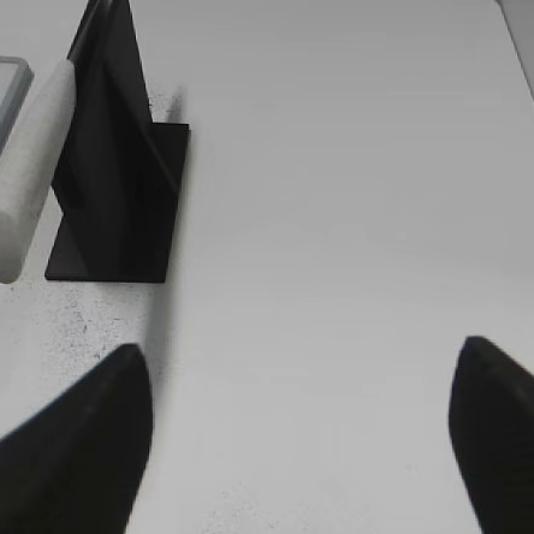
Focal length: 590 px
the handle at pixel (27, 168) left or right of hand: left
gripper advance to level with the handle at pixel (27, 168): 0.157 metres
